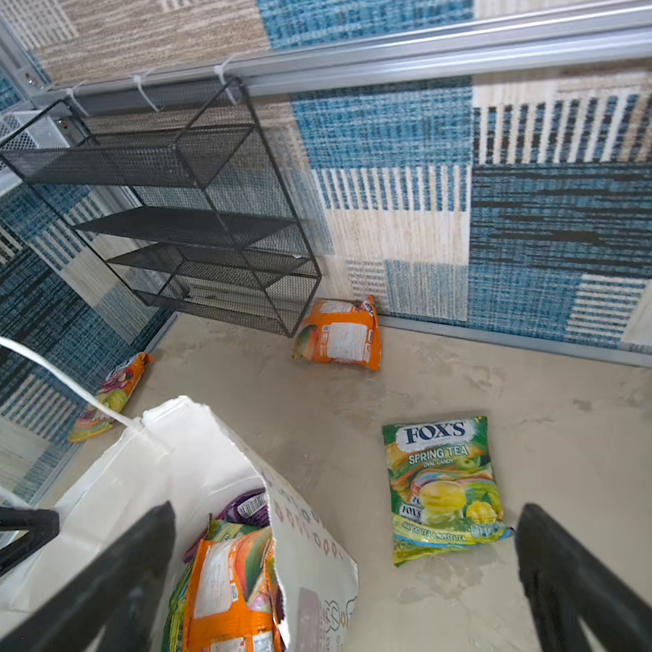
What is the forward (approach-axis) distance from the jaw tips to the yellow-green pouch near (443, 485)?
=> Something like 0.24 meters.
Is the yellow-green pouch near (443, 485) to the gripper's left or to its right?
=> Right, judging by the image.
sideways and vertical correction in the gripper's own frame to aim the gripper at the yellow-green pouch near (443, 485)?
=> Shift 0.12 meters to the right and 0.26 meters down.
